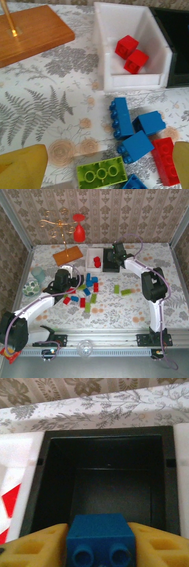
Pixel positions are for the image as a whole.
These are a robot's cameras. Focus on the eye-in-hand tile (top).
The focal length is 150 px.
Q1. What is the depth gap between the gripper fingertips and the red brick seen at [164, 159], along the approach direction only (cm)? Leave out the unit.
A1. 9.3

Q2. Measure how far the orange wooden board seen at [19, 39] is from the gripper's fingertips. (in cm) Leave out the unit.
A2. 30.5

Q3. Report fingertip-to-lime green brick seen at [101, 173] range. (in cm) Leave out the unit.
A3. 13.4

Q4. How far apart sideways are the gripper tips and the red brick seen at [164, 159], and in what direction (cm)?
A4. 8.4 to the right

